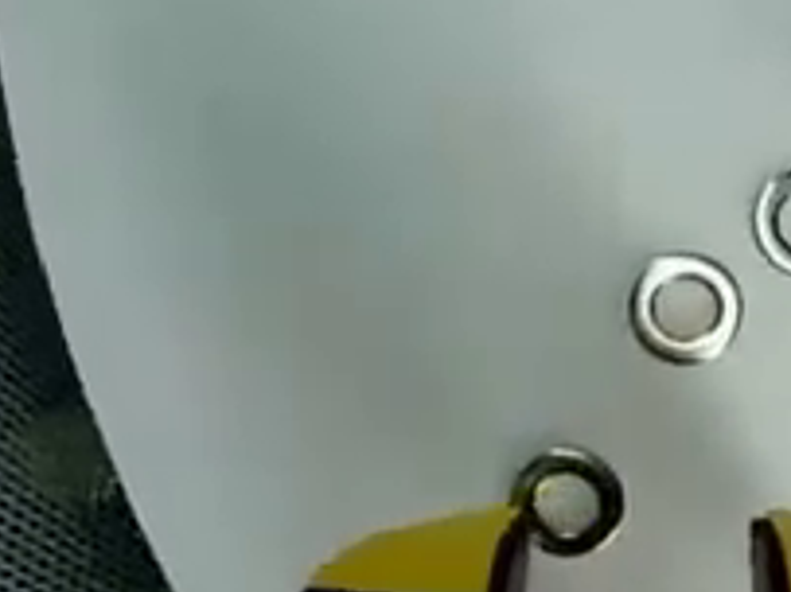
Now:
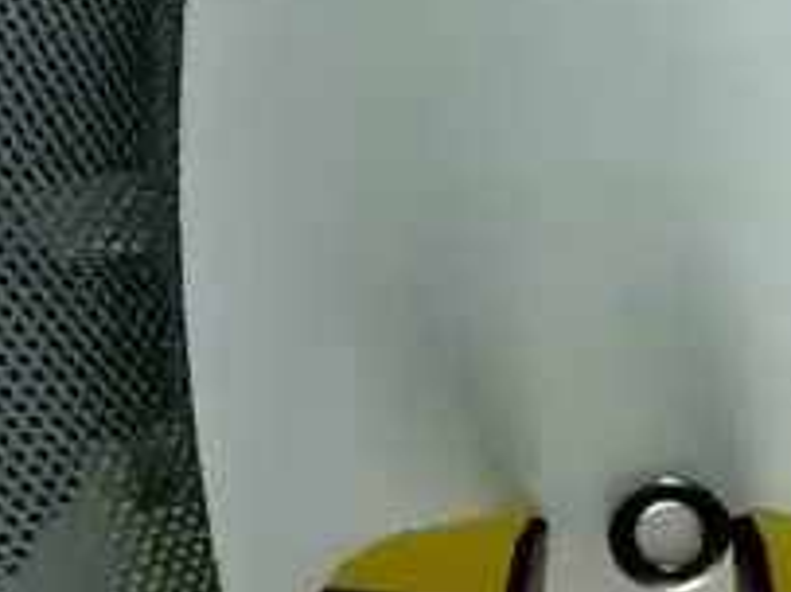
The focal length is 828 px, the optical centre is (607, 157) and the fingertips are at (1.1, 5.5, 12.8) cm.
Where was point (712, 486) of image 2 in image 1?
[579, 448]
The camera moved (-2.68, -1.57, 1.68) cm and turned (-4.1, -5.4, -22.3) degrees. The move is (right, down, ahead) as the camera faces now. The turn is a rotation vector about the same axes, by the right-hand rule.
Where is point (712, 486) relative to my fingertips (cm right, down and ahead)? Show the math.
In image 1: (579, 448)
Lens distortion: too large to triangulate
Estimated depth ≈ 12.6 cm
Right of the camera ≈ 1.7 cm
Down from the camera ≈ 5.3 cm
From the fingertips = (right, down, depth) - fingertips = (1.7, 5.3, 12.6) - (1.1, 5.5, 12.8) = (0.6, -0.2, -0.2) cm
Between the fingers? yes
